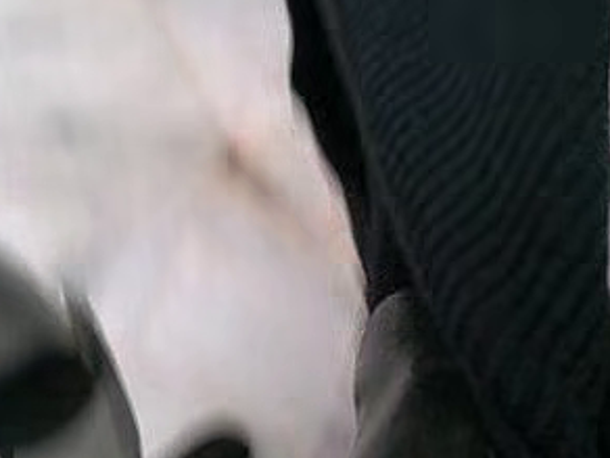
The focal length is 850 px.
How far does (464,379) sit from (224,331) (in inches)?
33.03

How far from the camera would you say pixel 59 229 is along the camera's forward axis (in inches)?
38.94

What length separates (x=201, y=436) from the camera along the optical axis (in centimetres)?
82.0

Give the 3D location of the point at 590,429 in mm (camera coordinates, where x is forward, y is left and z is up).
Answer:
(57, -20, -14)

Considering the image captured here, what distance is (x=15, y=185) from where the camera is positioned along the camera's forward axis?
102.9 centimetres

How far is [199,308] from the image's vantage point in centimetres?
90.8

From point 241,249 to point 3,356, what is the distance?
0.507 metres

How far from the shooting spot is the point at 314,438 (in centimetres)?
81.5

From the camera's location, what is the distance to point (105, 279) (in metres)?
0.945

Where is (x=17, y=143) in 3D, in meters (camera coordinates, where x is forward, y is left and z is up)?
(1.061, 0.335, 0.099)

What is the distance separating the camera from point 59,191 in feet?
3.332

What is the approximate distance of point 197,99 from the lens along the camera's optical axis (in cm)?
105.1

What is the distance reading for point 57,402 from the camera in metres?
0.471

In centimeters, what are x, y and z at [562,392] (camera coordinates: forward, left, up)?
(5.8, -1.9, -1.2)
